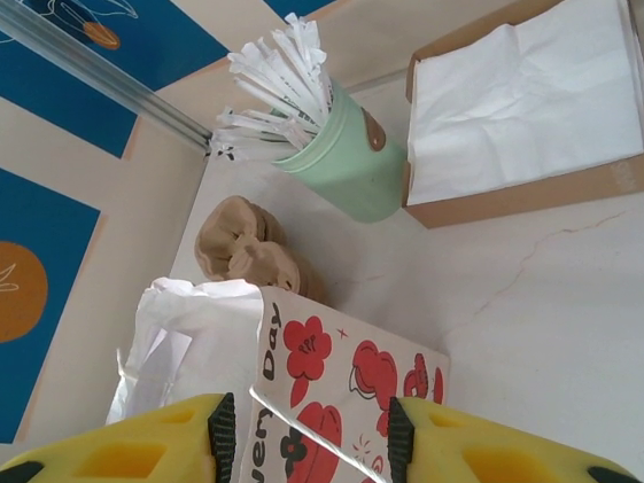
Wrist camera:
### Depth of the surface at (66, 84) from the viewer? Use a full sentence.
Measured from the camera, the surface at (66, 84) is 77.6 cm away.

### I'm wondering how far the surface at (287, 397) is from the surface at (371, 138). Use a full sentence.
The vector from the surface at (371, 138) to the surface at (287, 397) has a length of 30.3 cm.

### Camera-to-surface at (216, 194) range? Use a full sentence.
The z-distance from the camera to the surface at (216, 194) is 82.3 cm.

